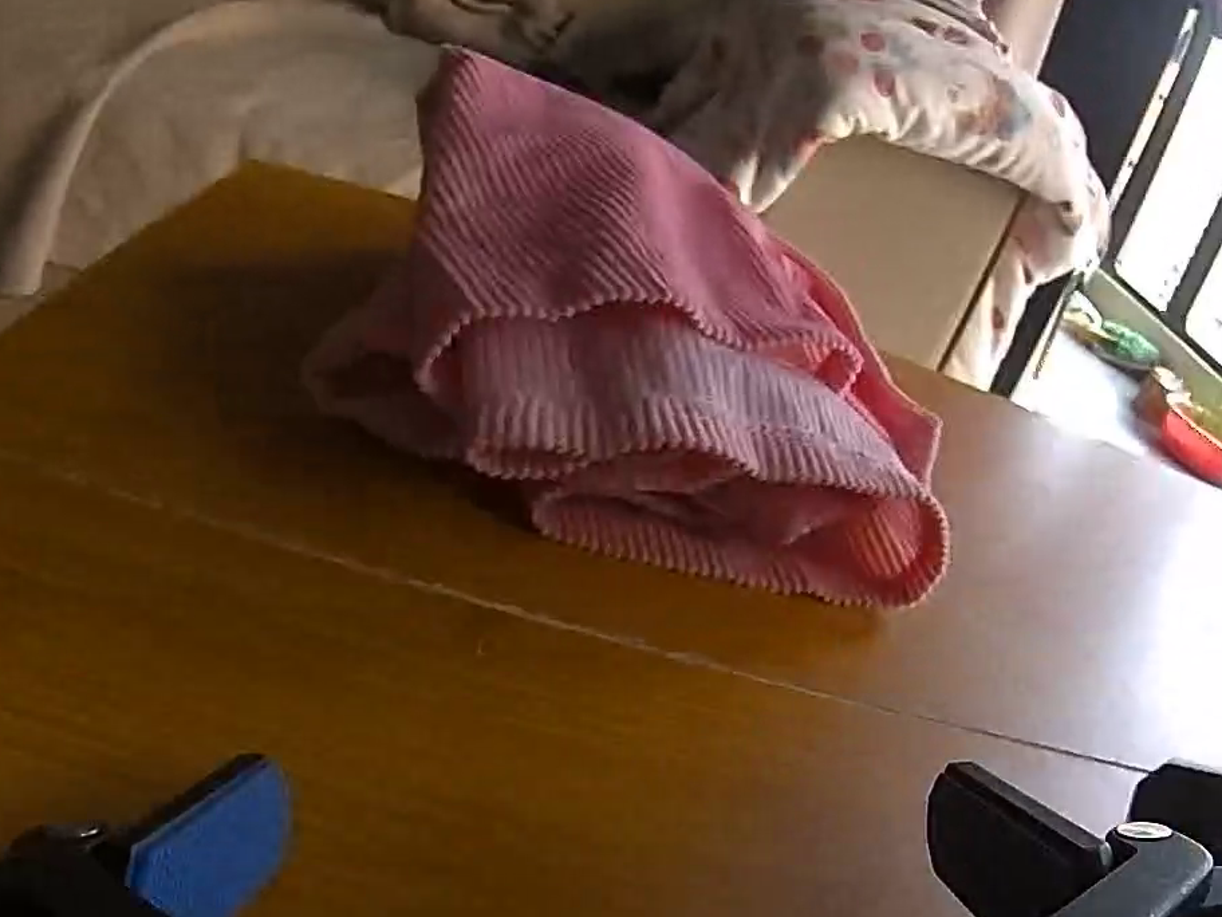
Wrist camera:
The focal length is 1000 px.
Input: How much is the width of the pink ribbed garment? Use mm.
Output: It measures about 156 millimeters.
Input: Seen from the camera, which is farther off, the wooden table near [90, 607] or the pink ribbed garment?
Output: The pink ribbed garment is farther.
